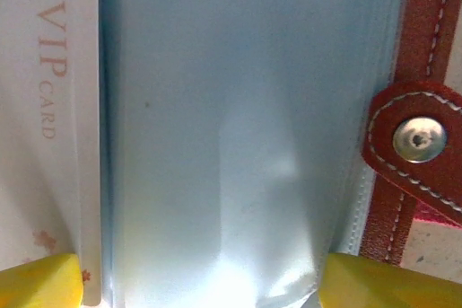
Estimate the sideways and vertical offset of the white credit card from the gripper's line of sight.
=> 4.9 cm to the left and 2.5 cm up, roughly.
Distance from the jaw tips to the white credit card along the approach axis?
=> That'd be 0.5 cm.
